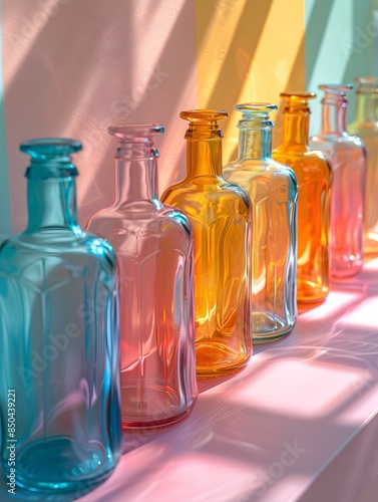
<question>How far back from the lens is the pink glass bottle located at x=151, y=287? Use cm. Leave out the unit.</question>
<answer>84.8</answer>
<question>What would a ruler say the orange glass bottle located at x=216, y=248 is, lengthwise? Use cm. Leave out the unit.</question>
<answer>19.5</answer>
<question>Give me the range from the camera to the teal glass bottle located at x=268, y=224. Use cm. Leave out the unit.</question>
<answer>101.0</answer>
<question>What length does the teal glass bottle located at x=268, y=224 have? Use cm. Leave out the unit.</question>
<answer>18.9</answer>
<question>Okay, and how long is the pink glass bottle located at x=151, y=287? Use cm. Leave out the unit.</question>
<answer>20.2</answer>
